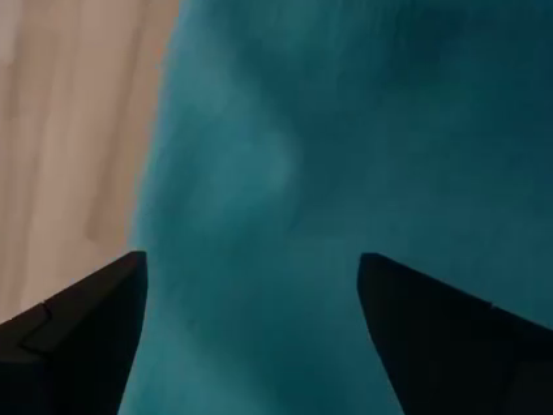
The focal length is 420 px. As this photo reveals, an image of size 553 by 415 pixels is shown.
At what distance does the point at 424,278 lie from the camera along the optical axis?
92mm

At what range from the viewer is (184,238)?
5.39 inches

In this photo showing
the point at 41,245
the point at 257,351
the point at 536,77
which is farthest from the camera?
the point at 41,245

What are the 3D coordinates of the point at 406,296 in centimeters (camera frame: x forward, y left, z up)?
(8.9, -2.6, -1.8)

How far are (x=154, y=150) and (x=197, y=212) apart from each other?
0.034m

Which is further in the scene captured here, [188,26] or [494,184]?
[188,26]

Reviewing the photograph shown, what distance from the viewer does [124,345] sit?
8.5cm

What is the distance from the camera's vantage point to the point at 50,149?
6.55 inches

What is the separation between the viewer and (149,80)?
152mm

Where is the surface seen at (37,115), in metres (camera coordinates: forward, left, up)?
(0.168, 0.102, 0.039)

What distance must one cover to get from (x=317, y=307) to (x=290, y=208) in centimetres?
3.0

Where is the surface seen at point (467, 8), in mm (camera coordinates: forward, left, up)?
(113, -48, 51)

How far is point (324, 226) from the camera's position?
124 millimetres

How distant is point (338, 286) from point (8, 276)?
5.79 inches

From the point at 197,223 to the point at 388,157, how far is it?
6.1cm

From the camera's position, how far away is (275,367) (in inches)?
5.13

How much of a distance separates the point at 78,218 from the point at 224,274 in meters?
0.072

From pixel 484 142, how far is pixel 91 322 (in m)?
0.100

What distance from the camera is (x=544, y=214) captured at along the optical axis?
11.1 centimetres

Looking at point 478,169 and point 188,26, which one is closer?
point 478,169

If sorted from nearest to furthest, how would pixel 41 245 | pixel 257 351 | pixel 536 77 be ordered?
pixel 536 77 → pixel 257 351 → pixel 41 245

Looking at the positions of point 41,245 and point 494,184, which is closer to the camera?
point 494,184

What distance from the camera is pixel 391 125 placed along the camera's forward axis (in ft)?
0.386
